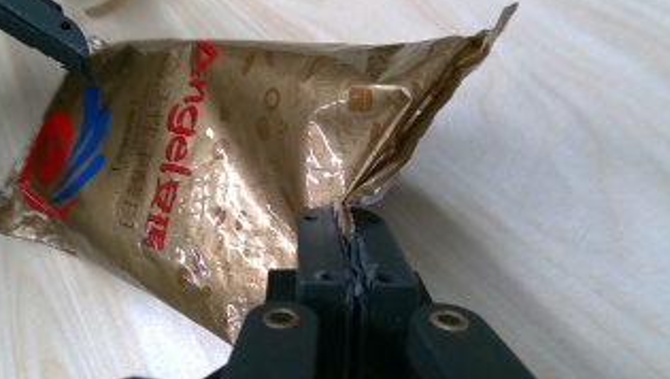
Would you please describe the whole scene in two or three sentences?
A crinkled, metallic gold packet lies on a light surface with a faint wood grain, printed with the word "Angel" and a red and blue logo. Black gripper jaws reach in from the bottom and hold the packet's edge, and another dark piece touches the packet at the upper left.
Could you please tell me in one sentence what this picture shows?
A black gripper is pinching the edge of a shiny gold packet with red lettering, on a pale wood-grain surface.
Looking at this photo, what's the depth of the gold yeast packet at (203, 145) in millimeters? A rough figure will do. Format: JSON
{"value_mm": 122}
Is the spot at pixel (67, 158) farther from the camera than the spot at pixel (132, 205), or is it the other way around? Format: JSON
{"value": "spot at pixel (67, 158)"}
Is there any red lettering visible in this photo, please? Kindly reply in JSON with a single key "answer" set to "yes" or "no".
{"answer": "yes"}
